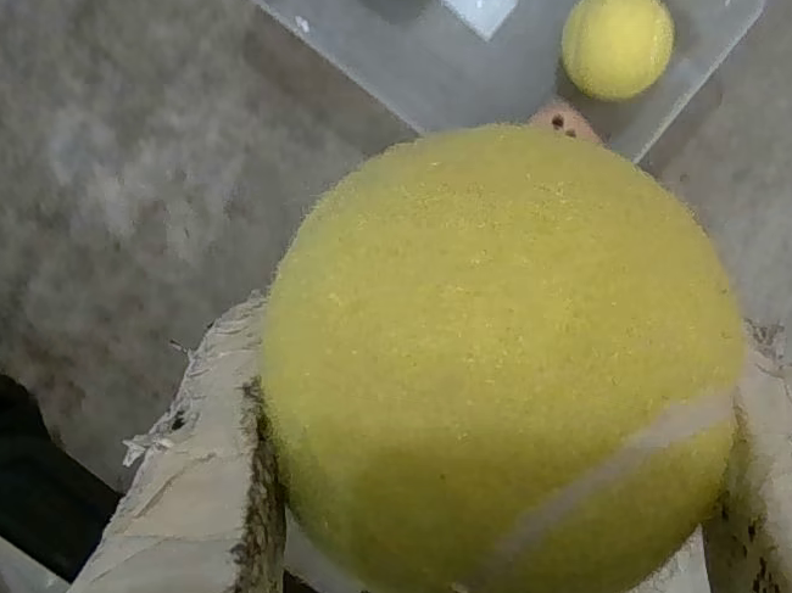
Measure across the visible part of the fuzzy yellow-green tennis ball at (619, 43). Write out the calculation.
Actual span ≈ 6.5 cm
Opposite edges: (577, 2), (655, 79)
Apparent span = √((655 - 577)² + (79 - 2)²) = 110 px
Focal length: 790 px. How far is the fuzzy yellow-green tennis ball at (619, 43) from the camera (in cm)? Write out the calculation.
Distance = focal length × actual span / apparent span = 790 × 6.5 / 110 = 46.7 cm
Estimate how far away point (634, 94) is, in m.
0.469
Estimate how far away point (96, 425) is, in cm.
58.0
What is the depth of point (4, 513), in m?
0.337
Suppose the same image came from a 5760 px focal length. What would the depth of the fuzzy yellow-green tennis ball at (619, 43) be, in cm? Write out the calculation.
Distance = focal length × actual span / apparent span = 5760 × 6.5 / 110 = 340.4 cm
